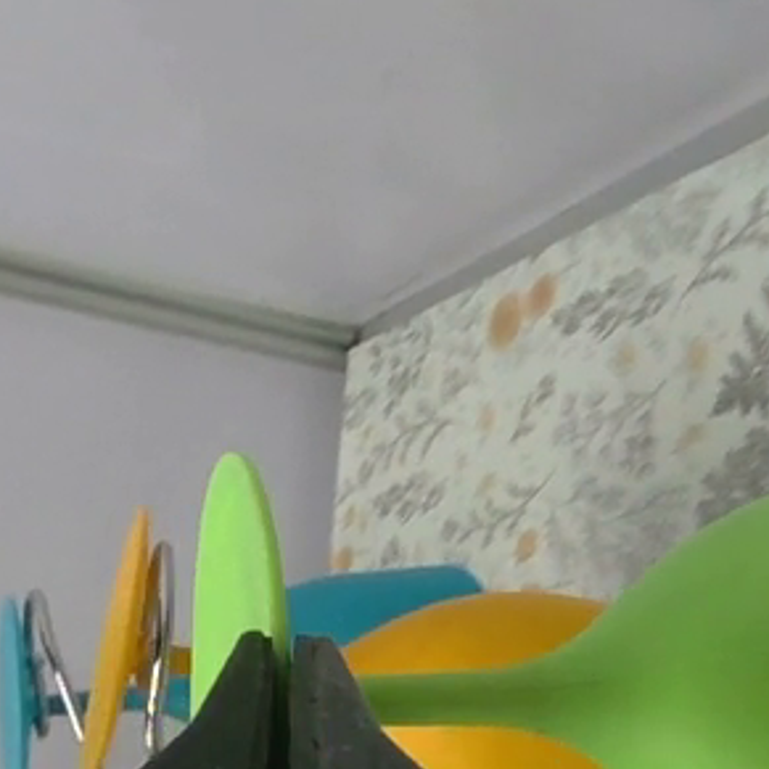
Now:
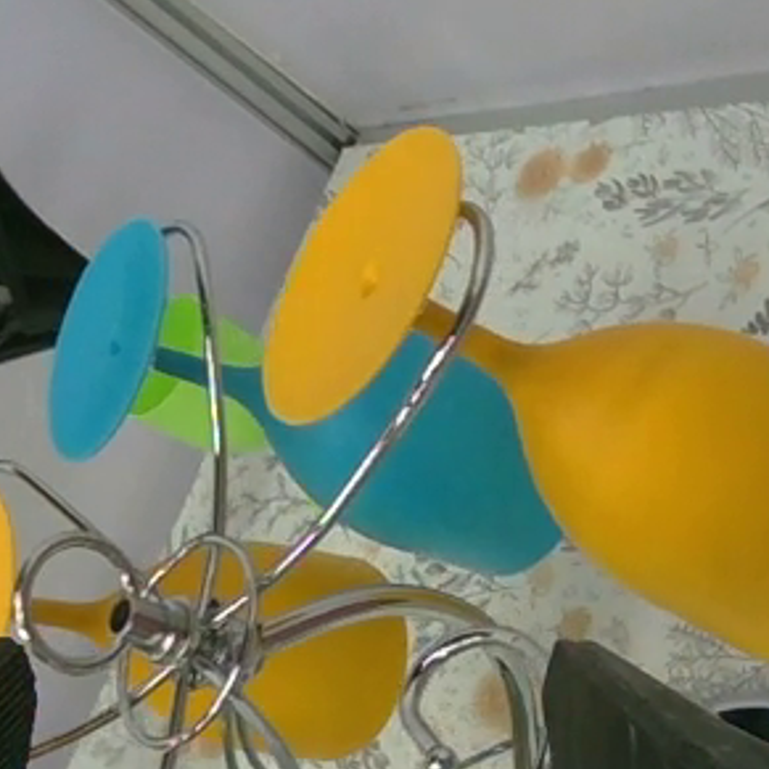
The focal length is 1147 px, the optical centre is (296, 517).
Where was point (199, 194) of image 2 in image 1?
[234, 441]
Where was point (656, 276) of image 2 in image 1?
[625, 385]
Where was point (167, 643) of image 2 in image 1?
moved
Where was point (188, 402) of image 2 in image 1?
hidden
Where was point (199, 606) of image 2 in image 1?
moved
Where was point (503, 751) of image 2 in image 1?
out of view
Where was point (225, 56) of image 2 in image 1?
[212, 317]
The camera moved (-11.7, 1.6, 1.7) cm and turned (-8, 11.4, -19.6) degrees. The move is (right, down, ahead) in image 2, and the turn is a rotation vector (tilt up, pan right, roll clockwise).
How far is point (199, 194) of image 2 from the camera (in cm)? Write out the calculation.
Same point in image 1: (234, 441)
Lens distortion: small
Without the rotation = (234, 441) rotated by (8, -11.4, 19.6) degrees = (59, 218)
Parallax in x = 59 - 199 = -140 px
Pixels from centre = 59 - 296 = -237 px
Depth = (focal length * move right - pixels from centre * move ahead) / parallax = (1147 * (-11.7) - (-237) * 1.7) / (-140) = (-13419.9 - (-402.9)) / (-140) = -13017 / (-140) = 93.0 cm
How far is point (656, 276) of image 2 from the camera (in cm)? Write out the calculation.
Same point in image 1: (625, 385)
Lens distortion: small
Without the rotation = (625, 385) rotated by (8, -11.4, 19.6) degrees = (447, 309)
Parallax in x = 447 - 656 = -209 px
Pixels from centre = 447 - 296 = 151 px
Depth = (focal length * move right - pixels from centre * move ahead) / parallax = (1147 * (-11.7) - 151 * 1.7) / (-209) = (-13419.9 - 256.7) / (-209) = -13676.6 / (-209) = 65.4 cm
